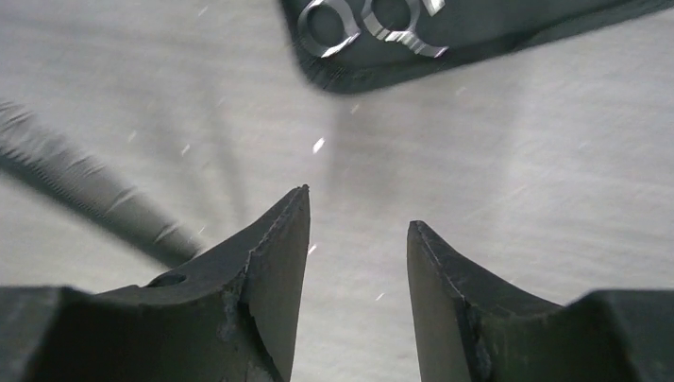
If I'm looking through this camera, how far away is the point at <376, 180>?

22.9 cm

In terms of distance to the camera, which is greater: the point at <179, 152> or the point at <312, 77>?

the point at <179, 152>

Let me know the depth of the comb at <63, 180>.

26.4 cm

